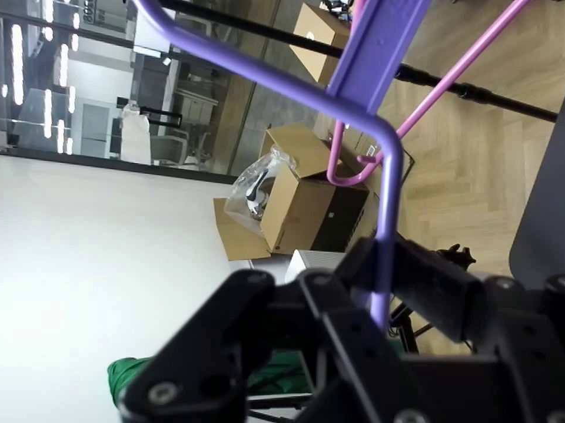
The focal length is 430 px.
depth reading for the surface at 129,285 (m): 2.7
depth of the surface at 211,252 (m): 3.1
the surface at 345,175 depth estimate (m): 2.9
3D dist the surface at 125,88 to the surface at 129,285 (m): 2.2
